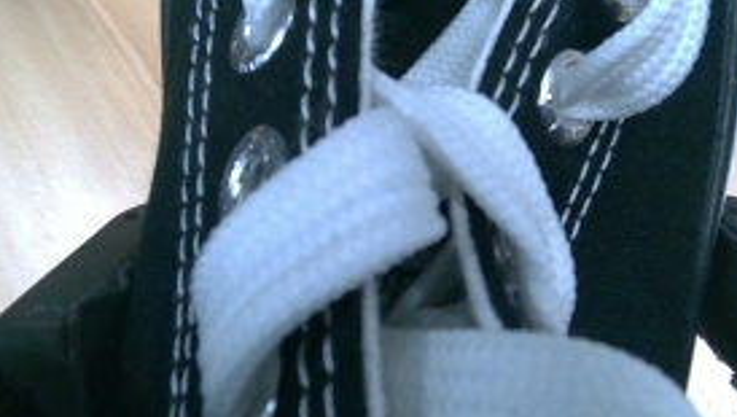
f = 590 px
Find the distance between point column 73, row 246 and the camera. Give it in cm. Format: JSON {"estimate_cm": 20.5}
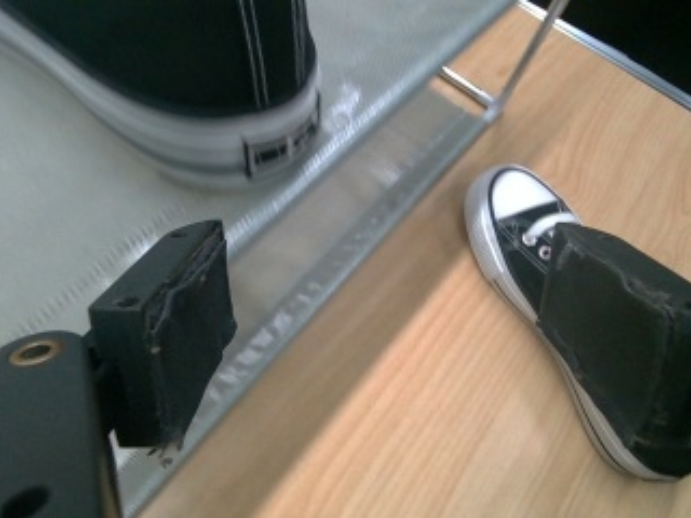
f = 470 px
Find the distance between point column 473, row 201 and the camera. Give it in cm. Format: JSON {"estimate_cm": 37.8}
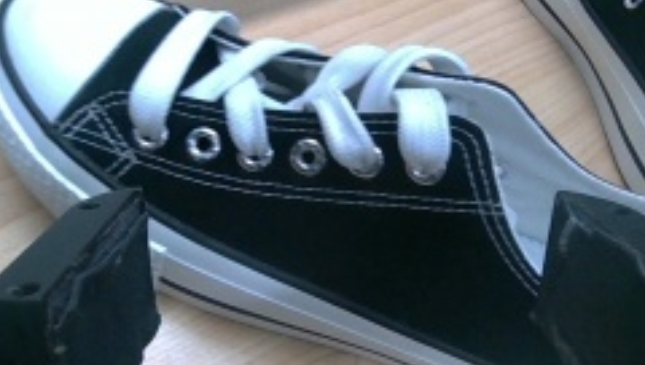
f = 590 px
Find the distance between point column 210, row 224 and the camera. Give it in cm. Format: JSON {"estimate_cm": 16.8}
